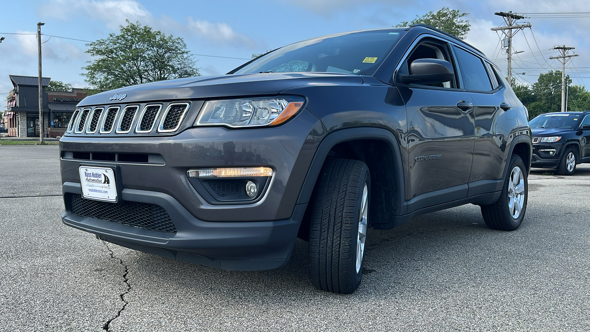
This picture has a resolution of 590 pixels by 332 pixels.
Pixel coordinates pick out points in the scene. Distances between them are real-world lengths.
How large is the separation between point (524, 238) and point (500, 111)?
116cm

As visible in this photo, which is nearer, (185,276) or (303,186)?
(303,186)

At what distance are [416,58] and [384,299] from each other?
1.89 metres

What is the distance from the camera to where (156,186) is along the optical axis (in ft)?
8.07

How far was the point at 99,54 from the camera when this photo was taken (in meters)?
38.8

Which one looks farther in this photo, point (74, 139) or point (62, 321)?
point (74, 139)

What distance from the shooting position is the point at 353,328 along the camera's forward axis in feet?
7.74

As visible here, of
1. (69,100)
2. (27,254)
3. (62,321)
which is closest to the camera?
(62,321)

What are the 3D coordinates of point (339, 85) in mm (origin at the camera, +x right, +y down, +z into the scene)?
(242, -440, 2721)

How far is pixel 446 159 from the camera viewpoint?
11.8 ft

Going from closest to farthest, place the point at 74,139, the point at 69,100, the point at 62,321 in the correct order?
the point at 62,321 < the point at 74,139 < the point at 69,100

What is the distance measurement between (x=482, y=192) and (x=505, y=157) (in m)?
0.53

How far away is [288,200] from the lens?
7.95ft

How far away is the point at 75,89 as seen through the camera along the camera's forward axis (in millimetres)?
53000

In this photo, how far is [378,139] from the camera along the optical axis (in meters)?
2.91

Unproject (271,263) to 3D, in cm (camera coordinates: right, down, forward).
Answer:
(-12, 49, 249)

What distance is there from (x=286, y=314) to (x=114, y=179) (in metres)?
1.13

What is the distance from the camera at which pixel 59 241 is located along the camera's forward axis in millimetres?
4027

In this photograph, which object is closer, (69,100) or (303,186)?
(303,186)

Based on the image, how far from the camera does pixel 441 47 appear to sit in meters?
4.07

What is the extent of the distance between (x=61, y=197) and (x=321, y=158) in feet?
16.7

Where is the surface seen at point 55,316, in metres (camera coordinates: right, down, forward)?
(-1.19, 0.74, 2.45)

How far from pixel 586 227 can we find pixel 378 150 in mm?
3089
